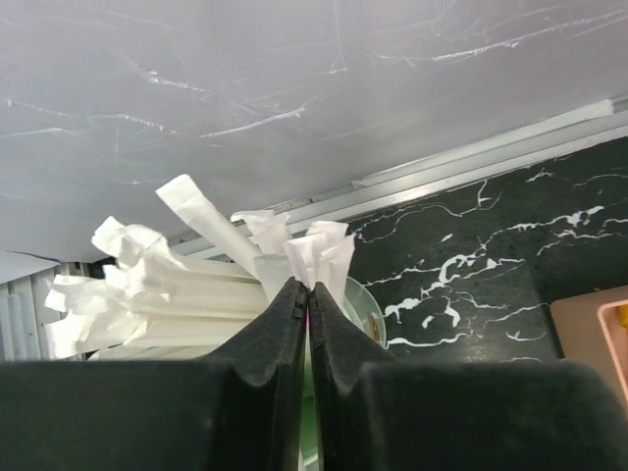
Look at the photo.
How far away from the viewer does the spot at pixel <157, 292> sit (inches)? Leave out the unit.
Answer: 6.1
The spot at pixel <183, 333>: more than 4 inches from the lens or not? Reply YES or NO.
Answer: YES
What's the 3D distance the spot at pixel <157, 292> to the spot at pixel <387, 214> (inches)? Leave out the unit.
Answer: 9.4
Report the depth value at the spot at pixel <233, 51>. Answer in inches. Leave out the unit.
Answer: 6.8
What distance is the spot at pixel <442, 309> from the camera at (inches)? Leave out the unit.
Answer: 13.3
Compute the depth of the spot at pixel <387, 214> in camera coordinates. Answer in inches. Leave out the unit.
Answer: 14.1
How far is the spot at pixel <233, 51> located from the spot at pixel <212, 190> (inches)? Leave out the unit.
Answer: 6.4
